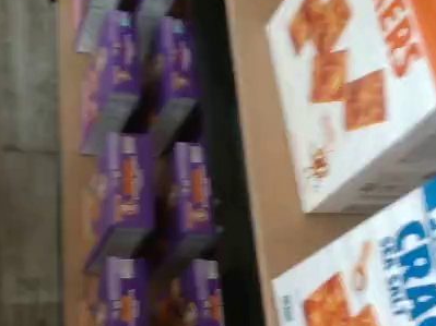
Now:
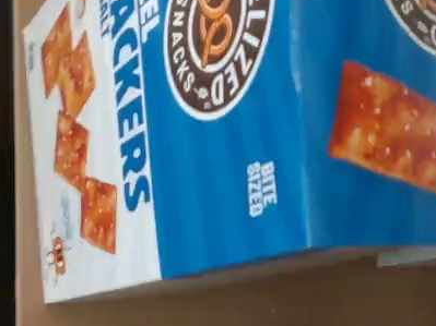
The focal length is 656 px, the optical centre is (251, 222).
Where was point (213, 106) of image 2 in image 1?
out of view
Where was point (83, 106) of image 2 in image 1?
out of view
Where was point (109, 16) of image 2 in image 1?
[405, 300]
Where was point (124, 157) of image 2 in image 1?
out of view
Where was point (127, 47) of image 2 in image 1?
out of view
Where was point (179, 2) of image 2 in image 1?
out of view
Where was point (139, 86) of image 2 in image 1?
out of view
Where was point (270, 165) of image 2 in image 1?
out of view
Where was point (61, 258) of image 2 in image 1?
out of view
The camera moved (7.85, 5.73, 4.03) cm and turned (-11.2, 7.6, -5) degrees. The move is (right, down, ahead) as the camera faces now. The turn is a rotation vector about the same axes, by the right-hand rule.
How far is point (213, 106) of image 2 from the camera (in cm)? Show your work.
Match in image 1: out of view, so can't triangulate
Depth ~ 18.6 cm
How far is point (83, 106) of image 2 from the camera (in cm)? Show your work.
Match in image 1: out of view, so can't triangulate
Depth ~ 26.5 cm
